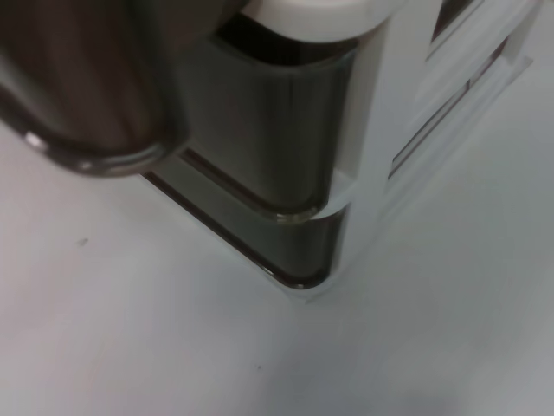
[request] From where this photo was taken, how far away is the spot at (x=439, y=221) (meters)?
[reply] 0.314 m
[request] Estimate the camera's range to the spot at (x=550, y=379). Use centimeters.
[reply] 27.9 cm
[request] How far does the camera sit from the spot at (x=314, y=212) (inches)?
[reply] 7.8 in
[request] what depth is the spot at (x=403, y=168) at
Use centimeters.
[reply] 30.8 cm
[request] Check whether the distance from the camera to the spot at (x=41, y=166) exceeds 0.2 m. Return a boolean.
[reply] True
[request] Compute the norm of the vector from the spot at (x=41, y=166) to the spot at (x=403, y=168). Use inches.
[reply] 8.3 in
